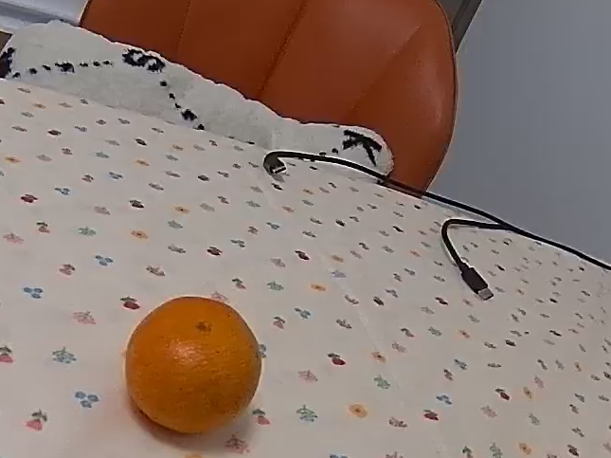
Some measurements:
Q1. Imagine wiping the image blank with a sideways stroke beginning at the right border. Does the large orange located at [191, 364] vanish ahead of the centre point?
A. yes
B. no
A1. B

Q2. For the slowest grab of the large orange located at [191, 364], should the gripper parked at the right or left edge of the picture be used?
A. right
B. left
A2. A

